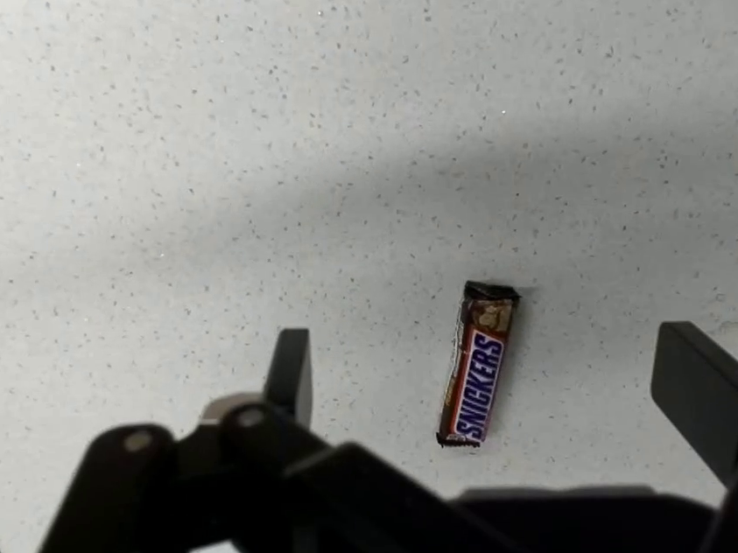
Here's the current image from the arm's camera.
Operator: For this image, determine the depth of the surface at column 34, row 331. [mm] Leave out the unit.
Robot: 395
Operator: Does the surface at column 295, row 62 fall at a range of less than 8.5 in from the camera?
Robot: Nope.
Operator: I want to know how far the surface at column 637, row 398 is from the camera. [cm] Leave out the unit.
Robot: 42.8
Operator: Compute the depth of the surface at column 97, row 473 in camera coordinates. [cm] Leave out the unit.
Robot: 9.8
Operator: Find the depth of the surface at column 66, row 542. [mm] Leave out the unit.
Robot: 83
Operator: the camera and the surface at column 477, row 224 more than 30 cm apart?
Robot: Yep.
